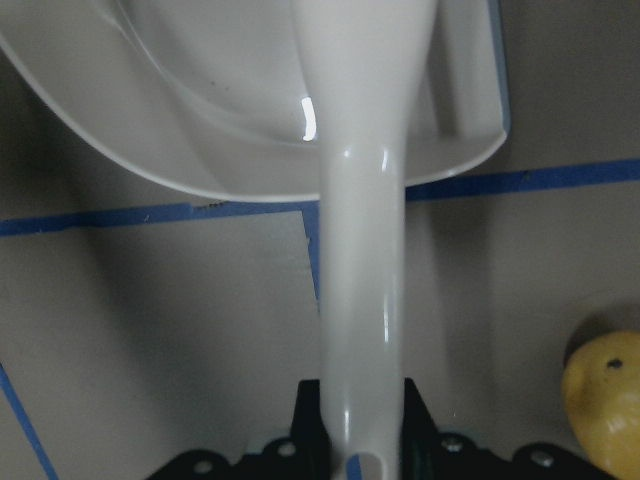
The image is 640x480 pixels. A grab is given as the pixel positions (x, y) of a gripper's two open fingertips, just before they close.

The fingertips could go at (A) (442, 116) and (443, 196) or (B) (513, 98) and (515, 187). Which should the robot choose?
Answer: A

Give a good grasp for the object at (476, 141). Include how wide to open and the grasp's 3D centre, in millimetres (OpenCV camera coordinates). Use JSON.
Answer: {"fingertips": [[444, 196], [446, 117]], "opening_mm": 35, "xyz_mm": [52, -34, 202]}

